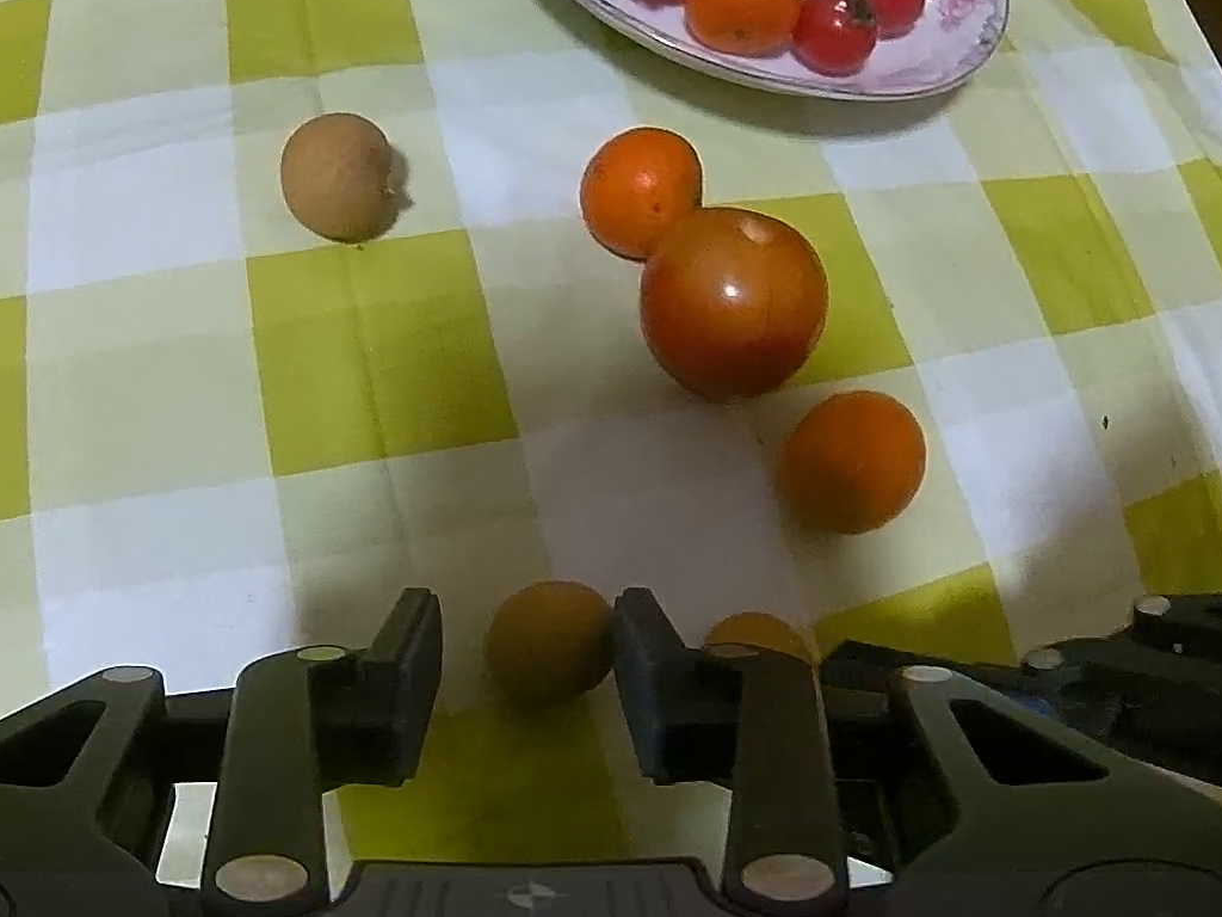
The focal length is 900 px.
Operator: Could you estimate how far the large red tomato at (734, 294) is from the camera, in centimeters?
Robot: Roughly 18.5 centimetres.
Operator: Could you estimate how far the small brown fruit at (337, 164) is from the camera, in centimeters?
Robot: Roughly 19.5 centimetres.
Operator: What's the minimum gripper opening that fits around the large red tomato at (734, 294), in centimeters?
Robot: It measures about 4.1 centimetres.
